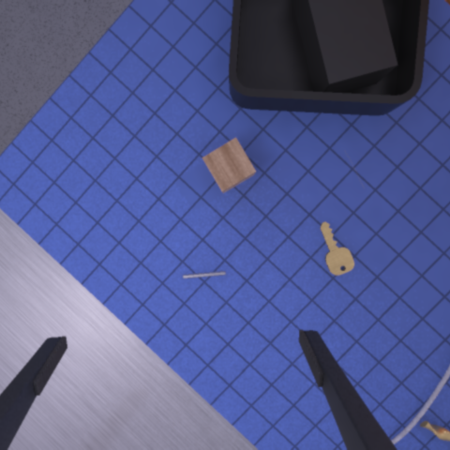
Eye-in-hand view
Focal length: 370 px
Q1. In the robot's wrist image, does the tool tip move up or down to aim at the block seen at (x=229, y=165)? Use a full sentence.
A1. The gripper, to aim squarely at the block seen at (x=229, y=165), must move in the image up.

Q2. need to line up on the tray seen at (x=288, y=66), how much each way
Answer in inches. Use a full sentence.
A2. The horizontal and vertical correction to target the tray is 2.8 in to the right and 5.1 in up.

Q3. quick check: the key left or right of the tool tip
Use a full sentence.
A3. With the gripper as reference, the key sits to the right.

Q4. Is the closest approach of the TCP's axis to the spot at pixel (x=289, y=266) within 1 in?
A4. No.

